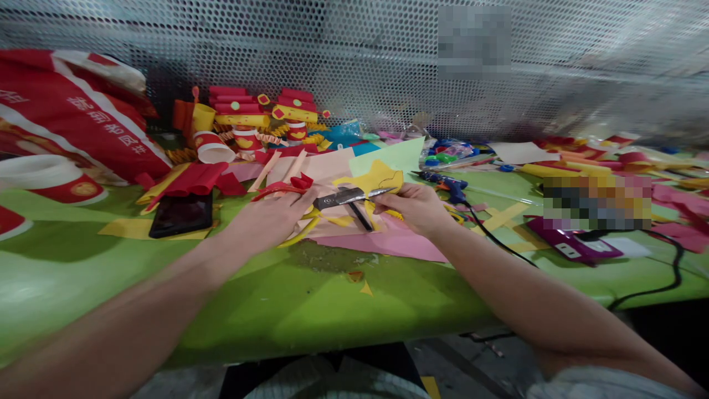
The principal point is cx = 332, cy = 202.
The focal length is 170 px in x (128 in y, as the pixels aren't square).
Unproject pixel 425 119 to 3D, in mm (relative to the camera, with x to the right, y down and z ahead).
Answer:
(314, -374, 590)

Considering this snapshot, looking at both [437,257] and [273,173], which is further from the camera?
[273,173]

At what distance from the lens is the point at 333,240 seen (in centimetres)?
27.1

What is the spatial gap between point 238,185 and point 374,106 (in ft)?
1.65

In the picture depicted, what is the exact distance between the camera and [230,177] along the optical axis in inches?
14.43

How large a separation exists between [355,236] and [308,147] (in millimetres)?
364

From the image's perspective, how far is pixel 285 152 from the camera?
0.47 meters

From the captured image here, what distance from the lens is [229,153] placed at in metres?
0.41

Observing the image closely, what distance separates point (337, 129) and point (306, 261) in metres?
0.51

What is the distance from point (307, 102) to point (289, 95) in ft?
0.15

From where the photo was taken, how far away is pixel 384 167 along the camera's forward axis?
20.8 cm

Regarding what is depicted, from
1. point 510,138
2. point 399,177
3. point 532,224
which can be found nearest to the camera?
point 399,177

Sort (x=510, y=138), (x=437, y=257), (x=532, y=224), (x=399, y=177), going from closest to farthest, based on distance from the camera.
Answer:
(x=399, y=177), (x=437, y=257), (x=532, y=224), (x=510, y=138)

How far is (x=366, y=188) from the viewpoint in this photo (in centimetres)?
22.1

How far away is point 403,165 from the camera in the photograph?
42.5 cm

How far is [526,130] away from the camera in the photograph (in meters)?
0.71

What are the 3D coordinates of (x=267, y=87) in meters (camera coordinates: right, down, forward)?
(-0.157, -0.367, 0.419)

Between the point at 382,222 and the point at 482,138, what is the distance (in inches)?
28.08

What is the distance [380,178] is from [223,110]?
1.375 feet

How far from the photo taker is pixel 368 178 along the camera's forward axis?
0.698 feet

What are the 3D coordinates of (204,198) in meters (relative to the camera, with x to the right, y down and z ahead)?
(-0.235, -0.011, 0.319)

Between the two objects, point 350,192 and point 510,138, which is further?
point 510,138
